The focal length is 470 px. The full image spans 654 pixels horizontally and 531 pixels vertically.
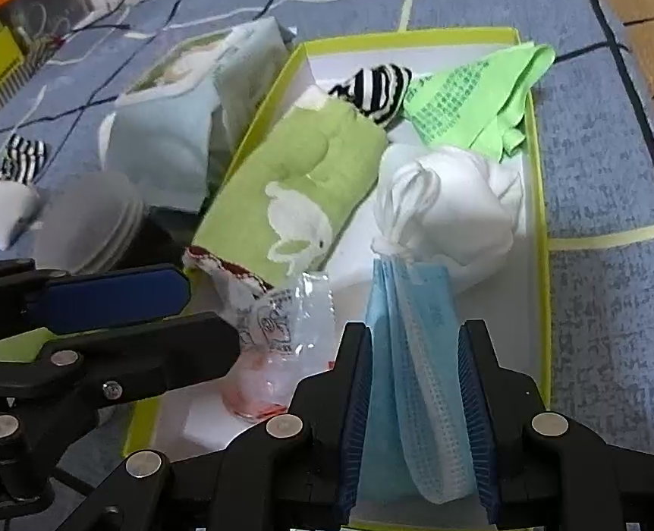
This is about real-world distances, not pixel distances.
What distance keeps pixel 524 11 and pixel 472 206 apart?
0.263 m

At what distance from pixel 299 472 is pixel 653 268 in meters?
0.173

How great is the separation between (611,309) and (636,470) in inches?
4.86

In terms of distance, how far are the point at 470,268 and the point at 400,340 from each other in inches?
1.55

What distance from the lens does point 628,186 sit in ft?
0.629

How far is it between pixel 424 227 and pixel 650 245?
10.8cm

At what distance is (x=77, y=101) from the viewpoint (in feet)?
1.513

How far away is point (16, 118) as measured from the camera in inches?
20.21

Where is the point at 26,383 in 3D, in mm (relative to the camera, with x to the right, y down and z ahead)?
(-65, 26, 83)

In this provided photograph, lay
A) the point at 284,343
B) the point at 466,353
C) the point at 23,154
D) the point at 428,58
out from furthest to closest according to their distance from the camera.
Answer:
the point at 23,154
the point at 428,58
the point at 284,343
the point at 466,353

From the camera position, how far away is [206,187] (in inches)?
9.29

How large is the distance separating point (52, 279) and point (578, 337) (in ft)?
0.651

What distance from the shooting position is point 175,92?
0.781 feet

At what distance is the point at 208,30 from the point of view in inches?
18.13

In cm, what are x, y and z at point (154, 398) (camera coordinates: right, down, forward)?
(-7.5, 5.7, 18.6)

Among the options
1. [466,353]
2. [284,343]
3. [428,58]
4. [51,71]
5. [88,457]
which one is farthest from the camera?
[51,71]

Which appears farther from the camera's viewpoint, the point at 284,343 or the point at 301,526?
the point at 284,343

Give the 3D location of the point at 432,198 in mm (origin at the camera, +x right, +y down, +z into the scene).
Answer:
(37, -23, 160)

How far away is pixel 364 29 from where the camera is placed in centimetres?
35.6

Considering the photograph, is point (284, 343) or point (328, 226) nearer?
point (284, 343)

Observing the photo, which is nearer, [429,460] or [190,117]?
[429,460]

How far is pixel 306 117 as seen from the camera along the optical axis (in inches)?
8.68

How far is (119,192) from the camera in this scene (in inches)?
8.68
